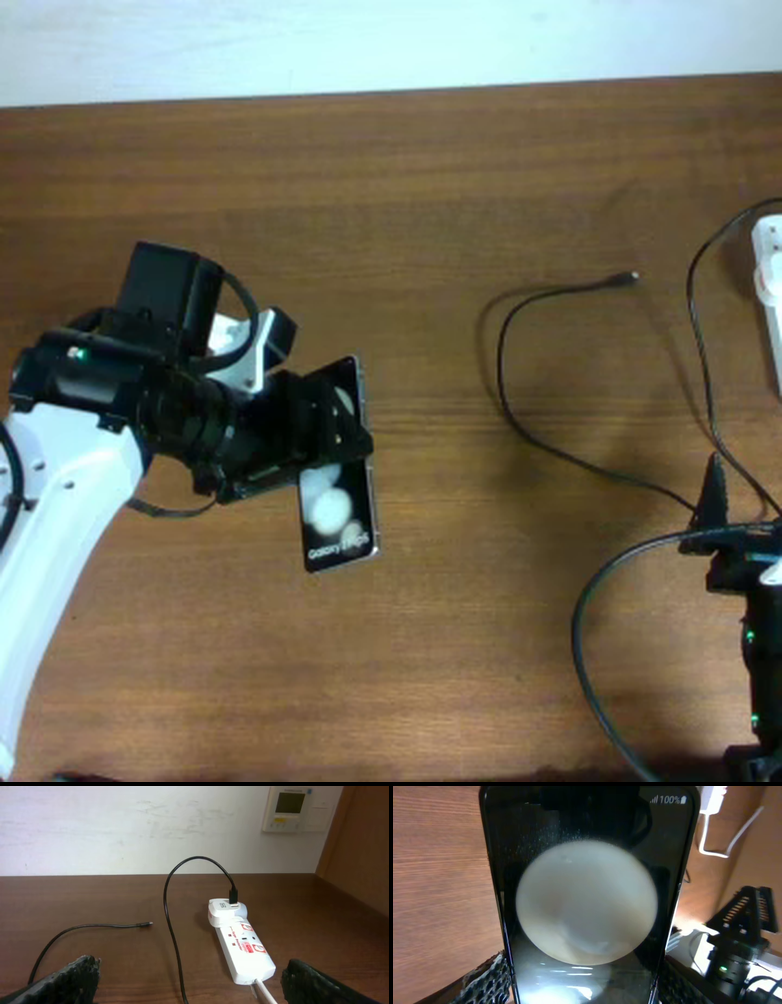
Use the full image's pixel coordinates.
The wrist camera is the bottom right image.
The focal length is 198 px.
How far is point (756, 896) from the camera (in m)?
0.28
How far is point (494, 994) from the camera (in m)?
0.08
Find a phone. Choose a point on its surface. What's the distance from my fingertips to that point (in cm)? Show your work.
Where the fingertips would meet: at (586, 964), depth ~ 9.5 cm
Phone: at (587, 895), depth ~ 8.0 cm
Ahead = object depth - fingertip depth = 8.0 - 9.5 = -1.5 cm
Right of the fingertips ~ 0.1 cm
Down from the fingertips ~ -3.4 cm
Straight-line distance = sqrt(ahead**2 + right**2 + down**2) = sqrt((-1.5)**2 + 0.1**2 + (-3.4)**2) = 3.7 cm
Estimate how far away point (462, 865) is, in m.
0.20
